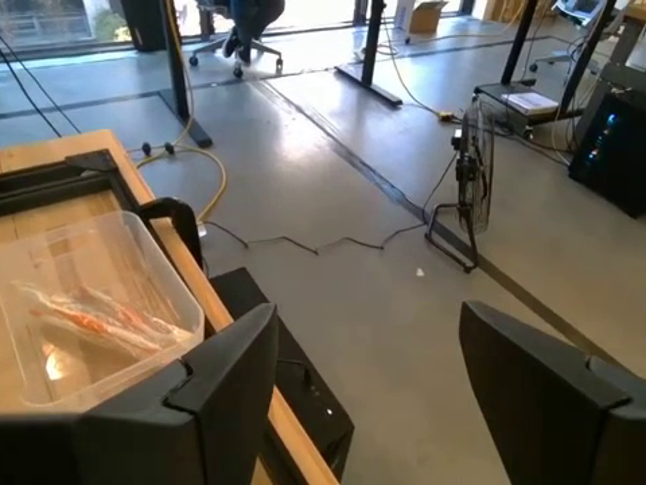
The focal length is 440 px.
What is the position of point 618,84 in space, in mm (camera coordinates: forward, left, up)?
(2277, -1592, 853)

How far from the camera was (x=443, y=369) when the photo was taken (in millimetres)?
1438

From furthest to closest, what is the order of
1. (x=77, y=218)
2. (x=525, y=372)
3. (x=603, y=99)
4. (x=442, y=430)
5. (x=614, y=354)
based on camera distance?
(x=603, y=99), (x=614, y=354), (x=442, y=430), (x=77, y=218), (x=525, y=372)

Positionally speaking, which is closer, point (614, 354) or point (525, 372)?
point (525, 372)

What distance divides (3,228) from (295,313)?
43.50 inches

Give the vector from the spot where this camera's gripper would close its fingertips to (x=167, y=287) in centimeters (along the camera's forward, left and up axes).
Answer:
(34.3, 17.3, -2.8)

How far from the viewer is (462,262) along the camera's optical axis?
6.029 ft

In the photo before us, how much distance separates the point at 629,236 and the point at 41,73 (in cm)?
371.8

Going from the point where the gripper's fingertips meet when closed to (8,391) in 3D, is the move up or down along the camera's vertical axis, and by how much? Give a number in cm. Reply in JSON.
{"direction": "down", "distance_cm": 11.2}

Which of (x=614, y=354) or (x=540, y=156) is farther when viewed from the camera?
(x=540, y=156)

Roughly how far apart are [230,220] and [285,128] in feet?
3.160

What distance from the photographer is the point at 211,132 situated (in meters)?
2.560

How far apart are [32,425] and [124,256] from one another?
0.512m

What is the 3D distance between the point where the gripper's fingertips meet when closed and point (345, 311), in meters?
1.509

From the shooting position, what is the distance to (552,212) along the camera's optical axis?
221.9cm

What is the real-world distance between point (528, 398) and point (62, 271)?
1.717ft

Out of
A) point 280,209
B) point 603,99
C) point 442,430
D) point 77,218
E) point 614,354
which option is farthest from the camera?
point 603,99

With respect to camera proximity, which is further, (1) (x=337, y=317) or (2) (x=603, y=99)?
(2) (x=603, y=99)

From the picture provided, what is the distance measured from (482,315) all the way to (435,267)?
70.13 inches

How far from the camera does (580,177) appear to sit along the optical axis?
2474 millimetres

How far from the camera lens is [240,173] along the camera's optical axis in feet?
7.383

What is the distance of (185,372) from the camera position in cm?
6.9

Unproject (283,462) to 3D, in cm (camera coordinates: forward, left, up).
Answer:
(34.4, 3.1, -17.4)

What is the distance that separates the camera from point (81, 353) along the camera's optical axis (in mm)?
414

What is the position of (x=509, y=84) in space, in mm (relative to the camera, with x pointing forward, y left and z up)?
(3146, -1371, 1163)

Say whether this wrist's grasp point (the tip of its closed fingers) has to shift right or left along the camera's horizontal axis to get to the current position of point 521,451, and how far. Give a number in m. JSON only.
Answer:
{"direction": "right", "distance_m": 0.023}

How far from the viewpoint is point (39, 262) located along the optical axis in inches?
17.92
